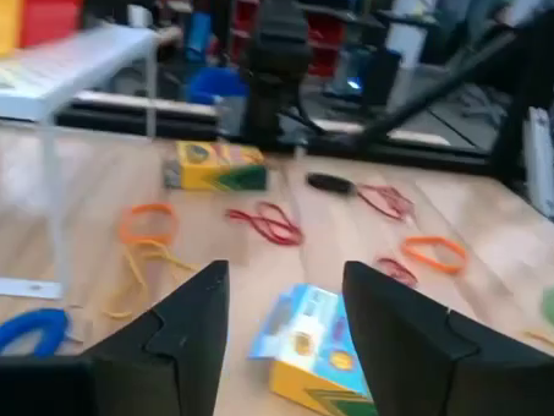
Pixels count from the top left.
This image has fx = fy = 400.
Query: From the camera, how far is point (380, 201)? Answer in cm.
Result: 47.5cm
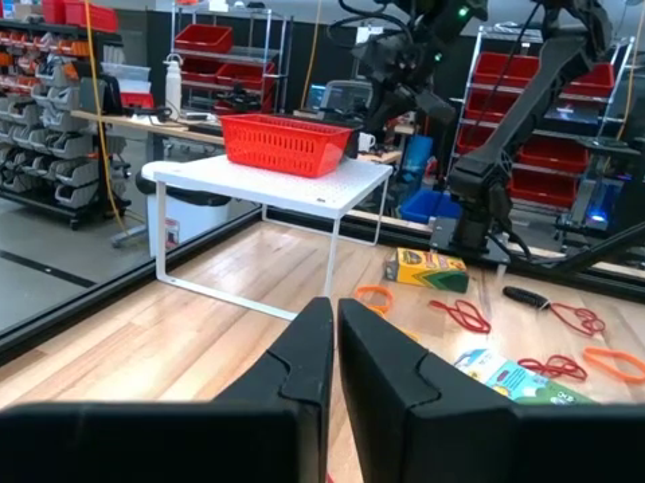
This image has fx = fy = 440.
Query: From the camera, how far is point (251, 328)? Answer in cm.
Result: 45.4cm
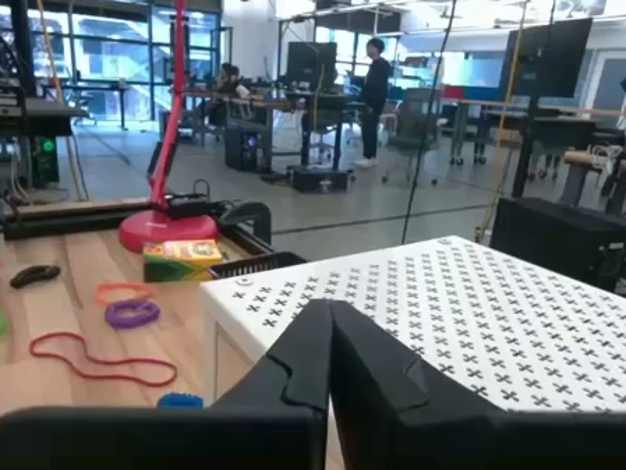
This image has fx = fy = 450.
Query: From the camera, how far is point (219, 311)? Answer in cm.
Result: 22.2cm
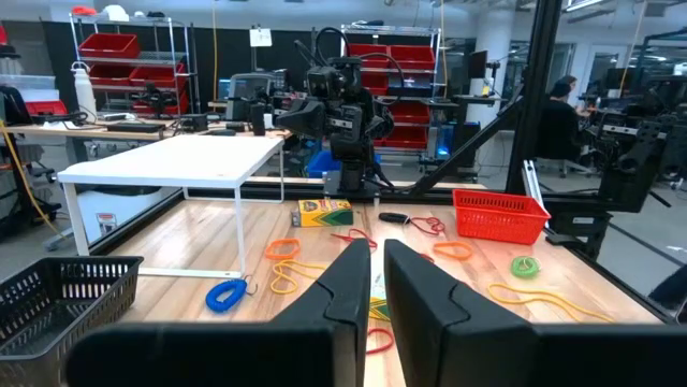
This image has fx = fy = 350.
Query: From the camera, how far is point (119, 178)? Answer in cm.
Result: 41.2cm
